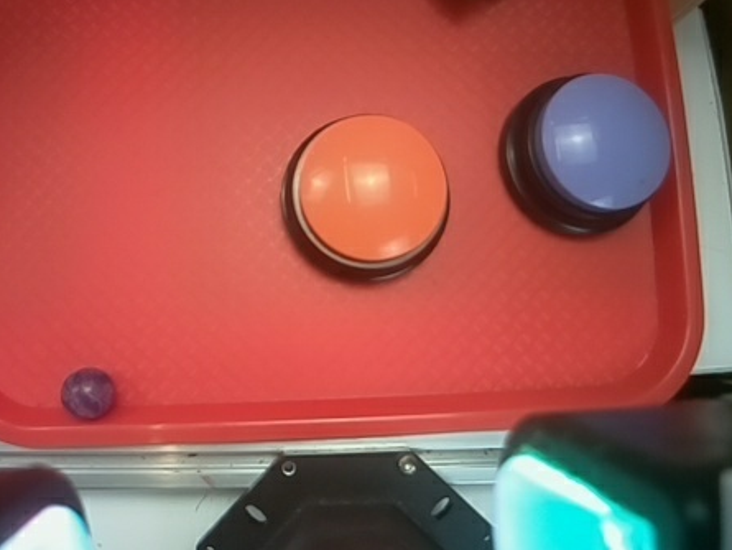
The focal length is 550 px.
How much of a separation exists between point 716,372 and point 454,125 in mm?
218

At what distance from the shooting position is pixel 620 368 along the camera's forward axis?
31.1 cm

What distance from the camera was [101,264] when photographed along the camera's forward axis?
0.944ft

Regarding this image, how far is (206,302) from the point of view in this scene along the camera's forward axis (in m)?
0.291

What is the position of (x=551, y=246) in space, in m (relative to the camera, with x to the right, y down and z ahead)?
(0.103, -0.016, 0.314)

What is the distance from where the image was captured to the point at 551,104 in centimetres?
29.3

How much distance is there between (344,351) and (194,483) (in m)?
0.108

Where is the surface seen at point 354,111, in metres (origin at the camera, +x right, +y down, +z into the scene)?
(-0.006, -0.092, 0.311)

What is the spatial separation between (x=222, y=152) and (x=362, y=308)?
0.385 feet

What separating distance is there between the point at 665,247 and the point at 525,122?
0.108m

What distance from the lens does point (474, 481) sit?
293mm

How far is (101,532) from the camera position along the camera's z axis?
270 mm

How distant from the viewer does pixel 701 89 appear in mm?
351

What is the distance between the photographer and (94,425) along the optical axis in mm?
256

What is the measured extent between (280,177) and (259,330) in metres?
0.086

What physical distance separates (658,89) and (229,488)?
1.081 feet

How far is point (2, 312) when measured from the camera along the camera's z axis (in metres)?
0.278

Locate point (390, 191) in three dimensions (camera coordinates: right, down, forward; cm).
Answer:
(1.2, -4.1, 27.3)
